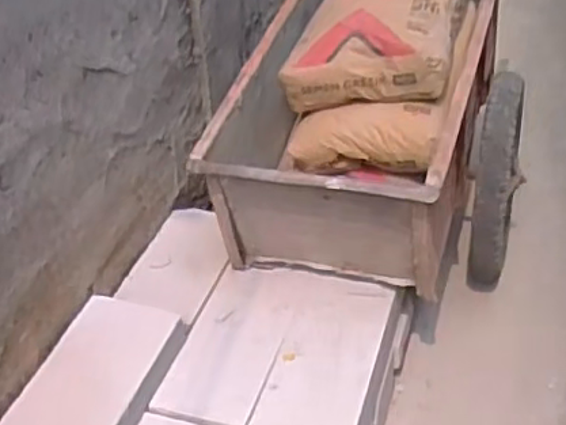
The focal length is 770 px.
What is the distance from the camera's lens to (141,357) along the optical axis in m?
1.44

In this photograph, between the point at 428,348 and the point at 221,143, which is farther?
the point at 428,348

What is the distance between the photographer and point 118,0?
1487 mm

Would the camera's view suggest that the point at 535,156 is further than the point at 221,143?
Yes

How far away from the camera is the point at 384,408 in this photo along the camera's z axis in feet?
5.58

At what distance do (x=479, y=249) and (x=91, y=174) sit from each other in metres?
0.89

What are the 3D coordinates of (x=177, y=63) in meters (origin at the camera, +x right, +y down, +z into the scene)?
(-0.240, -0.340, 1.764)

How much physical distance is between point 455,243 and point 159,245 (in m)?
0.84

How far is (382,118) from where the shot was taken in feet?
5.28

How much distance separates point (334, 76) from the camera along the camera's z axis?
1.61 m

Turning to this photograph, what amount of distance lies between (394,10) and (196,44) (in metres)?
0.47

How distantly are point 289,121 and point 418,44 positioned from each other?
381 mm

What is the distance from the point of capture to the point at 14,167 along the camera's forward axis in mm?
1274

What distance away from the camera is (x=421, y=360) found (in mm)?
1842

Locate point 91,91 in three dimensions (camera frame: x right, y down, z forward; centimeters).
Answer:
(-35.7, -22.6, 145.9)

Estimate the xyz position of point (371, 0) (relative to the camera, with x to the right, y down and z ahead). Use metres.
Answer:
(0.192, -0.459, 1.658)

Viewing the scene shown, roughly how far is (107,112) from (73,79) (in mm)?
133

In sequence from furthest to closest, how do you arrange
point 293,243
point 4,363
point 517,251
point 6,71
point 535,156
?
point 535,156 > point 517,251 > point 293,243 > point 4,363 > point 6,71

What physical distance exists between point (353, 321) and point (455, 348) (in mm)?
422

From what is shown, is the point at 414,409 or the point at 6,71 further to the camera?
the point at 414,409

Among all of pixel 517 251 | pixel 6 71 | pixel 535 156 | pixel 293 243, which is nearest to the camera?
pixel 6 71

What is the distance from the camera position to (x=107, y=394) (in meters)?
1.36

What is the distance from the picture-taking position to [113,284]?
1.67 meters
